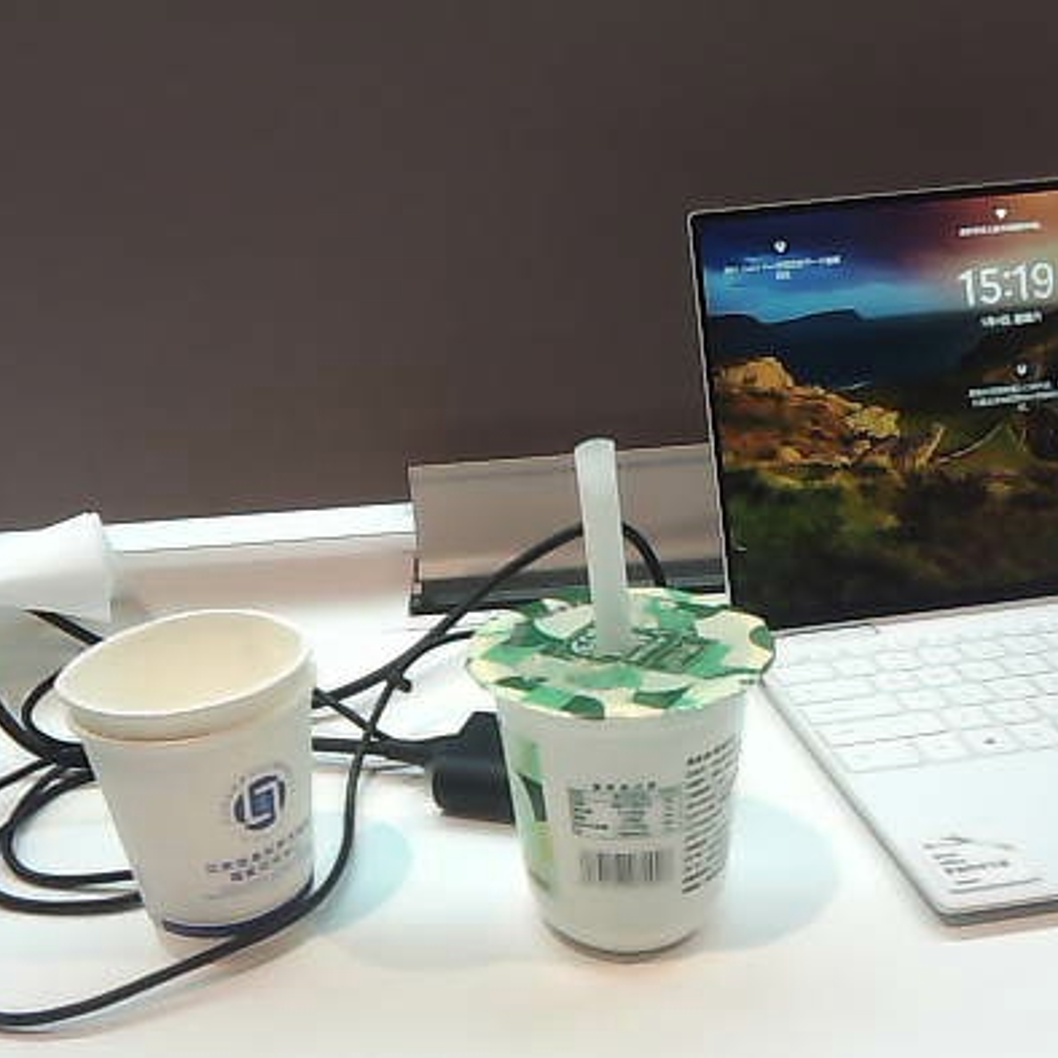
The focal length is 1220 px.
Question: If the image were displayed upside down on a monitor, which of the paper cup or the straw would a viewer see further up the screen?
Answer: the paper cup

Question: On a slide of this picture viewed from its printed side, which way from the paper cup is the straw, right or left?
Answer: right

Question: From the camera's viewpoint, on which side of the paper cup is the straw not located: left or right?
Answer: left

Question: Scanning the photo bottom row first and moving up, which gets encountered earlier, the straw or the paper cup?
Answer: the paper cup

